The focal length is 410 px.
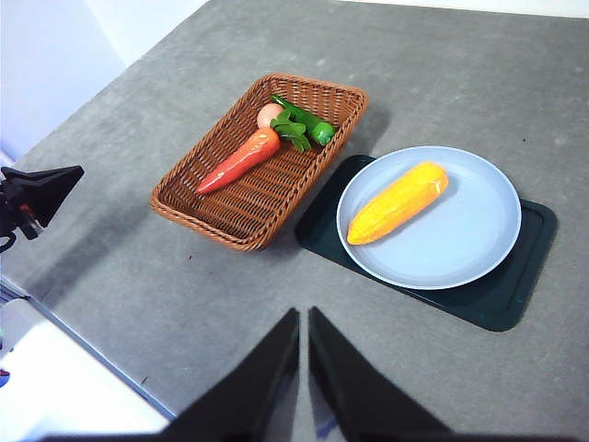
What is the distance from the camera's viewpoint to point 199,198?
0.584 m

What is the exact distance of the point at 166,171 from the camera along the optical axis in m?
0.661

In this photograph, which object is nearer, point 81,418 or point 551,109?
point 81,418

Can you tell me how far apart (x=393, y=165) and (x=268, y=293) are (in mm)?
221

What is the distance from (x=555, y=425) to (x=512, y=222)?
19.4cm

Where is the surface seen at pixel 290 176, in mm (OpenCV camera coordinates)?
(-16, -60, 571)

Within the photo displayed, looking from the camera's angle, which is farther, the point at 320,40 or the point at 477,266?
the point at 320,40

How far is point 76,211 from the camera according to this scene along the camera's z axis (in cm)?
65.5

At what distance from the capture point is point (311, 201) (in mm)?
549

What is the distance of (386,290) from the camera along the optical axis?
0.452m

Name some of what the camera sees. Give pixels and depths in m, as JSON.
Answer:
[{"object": "flat black tray", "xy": [515, 303], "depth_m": 0.405}, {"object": "blue plate", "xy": [468, 235], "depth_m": 0.458}, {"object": "carrot", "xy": [238, 160], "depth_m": 0.570}, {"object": "yellow-orange corn", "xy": [398, 201], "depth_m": 0.461}, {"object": "brown wicker basket", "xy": [231, 215], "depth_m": 0.556}]

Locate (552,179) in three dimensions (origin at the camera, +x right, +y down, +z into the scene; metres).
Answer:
(0.291, -0.047, 0.485)

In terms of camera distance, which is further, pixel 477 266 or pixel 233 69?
pixel 233 69

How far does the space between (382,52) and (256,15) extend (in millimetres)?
339

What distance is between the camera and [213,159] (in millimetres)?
592

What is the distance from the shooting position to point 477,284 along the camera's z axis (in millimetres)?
426

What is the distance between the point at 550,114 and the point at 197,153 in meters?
0.471

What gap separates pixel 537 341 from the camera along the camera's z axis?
38.7 centimetres
